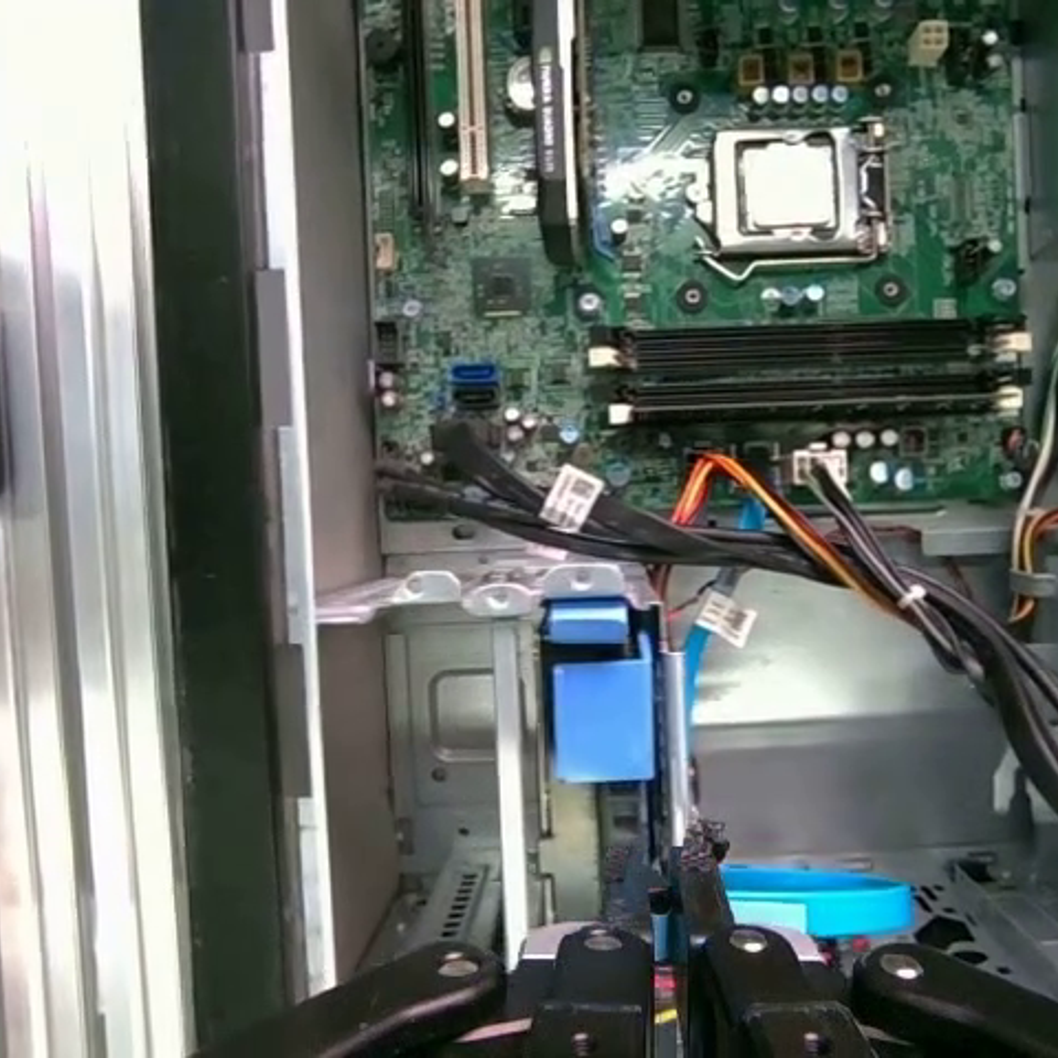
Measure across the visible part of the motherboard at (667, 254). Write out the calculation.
True size ≈ 24.2 cm
Edges: (373, 254), (1019, 254)
Size in the image = 1019 − 373 = 646 px
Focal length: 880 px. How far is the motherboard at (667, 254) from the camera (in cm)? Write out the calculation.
Distance = focal length × true size / size in the image = 880 × 24.2 / 646 = 33.0 cm
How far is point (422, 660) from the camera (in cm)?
34.2
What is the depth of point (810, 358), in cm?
32.0
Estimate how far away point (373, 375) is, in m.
0.306
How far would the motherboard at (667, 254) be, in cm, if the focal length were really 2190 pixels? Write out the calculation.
Distance = focal length × true size / size in the image = 2190 × 24.2 / 646 = 82.0 cm
